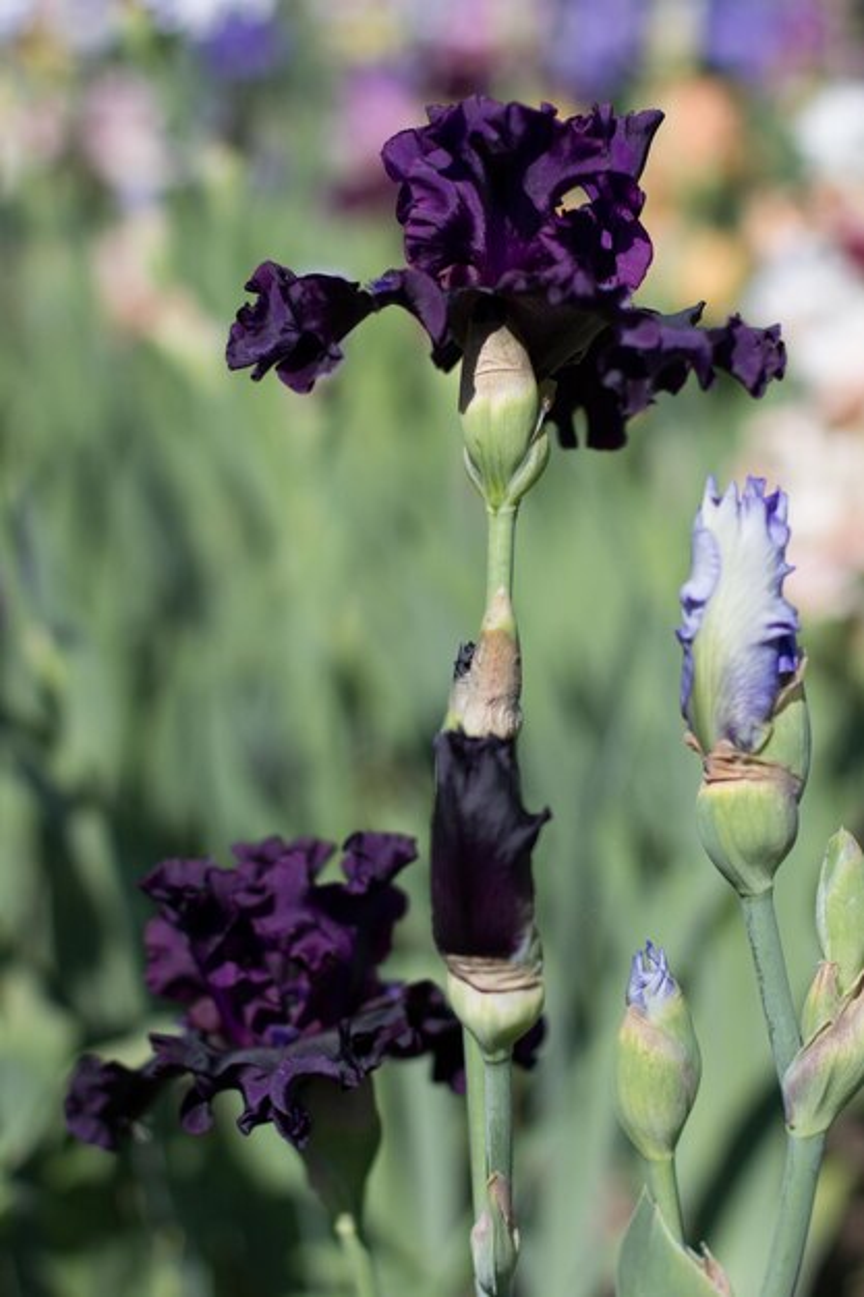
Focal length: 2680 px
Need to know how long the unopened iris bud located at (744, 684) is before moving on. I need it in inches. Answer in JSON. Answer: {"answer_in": 3.8}
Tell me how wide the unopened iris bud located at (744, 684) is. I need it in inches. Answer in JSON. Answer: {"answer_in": 1.1}
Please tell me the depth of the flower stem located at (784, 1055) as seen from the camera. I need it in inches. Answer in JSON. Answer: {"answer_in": 25.8}
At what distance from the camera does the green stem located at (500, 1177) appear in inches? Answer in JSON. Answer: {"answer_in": 25.7}
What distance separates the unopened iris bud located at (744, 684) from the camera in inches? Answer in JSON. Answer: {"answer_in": 25.2}
